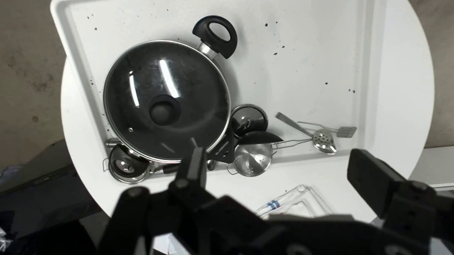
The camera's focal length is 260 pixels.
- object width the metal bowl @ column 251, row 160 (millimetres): 87
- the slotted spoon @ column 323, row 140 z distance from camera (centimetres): 60.1
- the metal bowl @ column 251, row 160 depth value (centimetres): 58.9
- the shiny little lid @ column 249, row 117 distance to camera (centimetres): 60.9
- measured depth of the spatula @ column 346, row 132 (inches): 24.3
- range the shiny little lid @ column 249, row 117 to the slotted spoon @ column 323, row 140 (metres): 0.179
